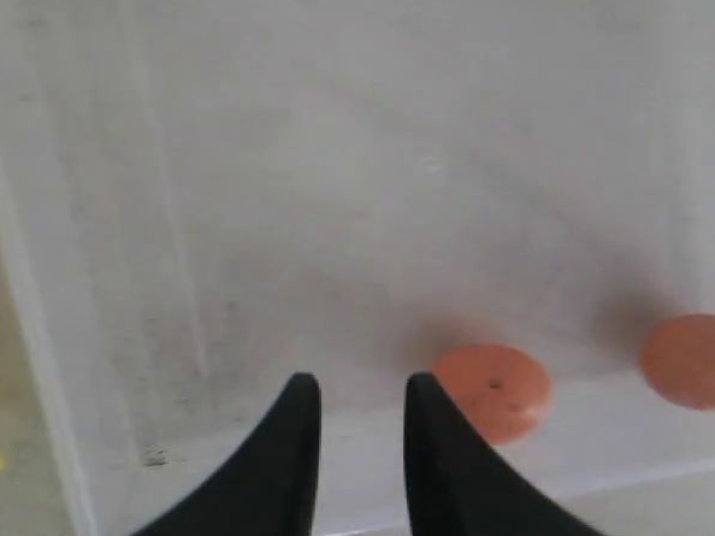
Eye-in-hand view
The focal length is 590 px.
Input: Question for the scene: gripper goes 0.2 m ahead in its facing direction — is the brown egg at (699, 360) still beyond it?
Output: No.
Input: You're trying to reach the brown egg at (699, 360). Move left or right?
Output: It's right for the brown egg at (699, 360).
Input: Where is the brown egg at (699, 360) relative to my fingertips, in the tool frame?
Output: The gripper should go 0.146 m to the right, 0.063 m down and 0.128 m forward.
